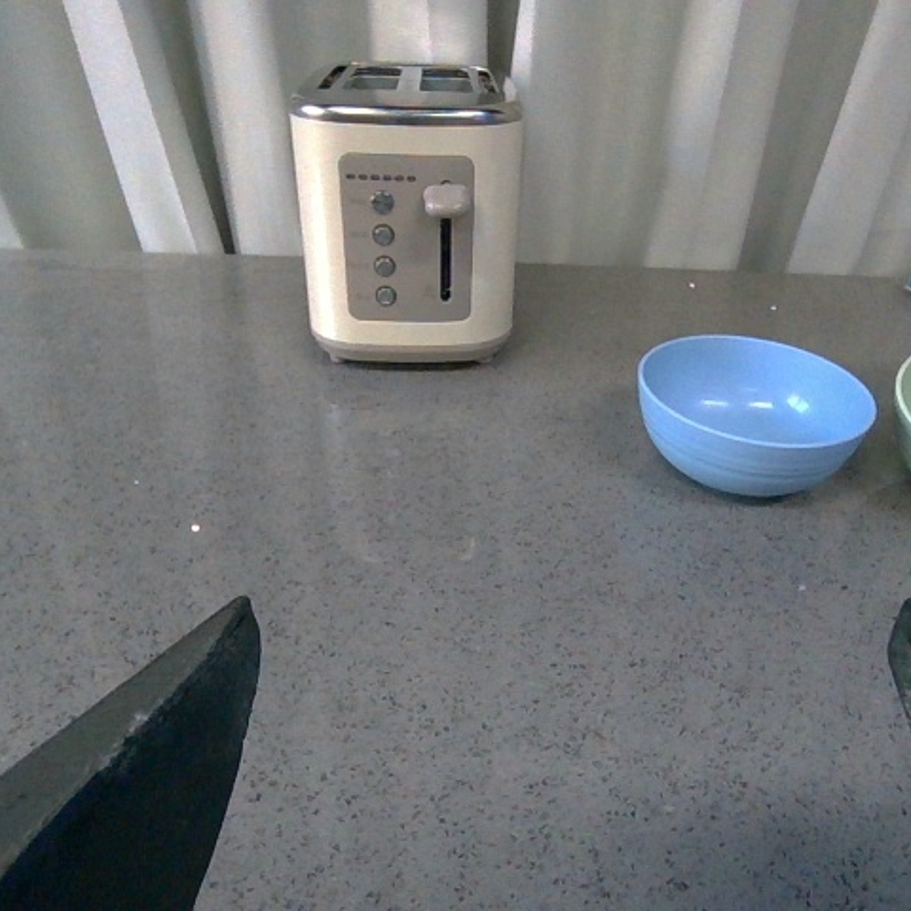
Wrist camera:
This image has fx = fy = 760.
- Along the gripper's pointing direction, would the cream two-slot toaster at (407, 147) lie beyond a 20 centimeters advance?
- Yes
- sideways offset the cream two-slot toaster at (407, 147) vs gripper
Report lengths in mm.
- Left: 63 millimeters
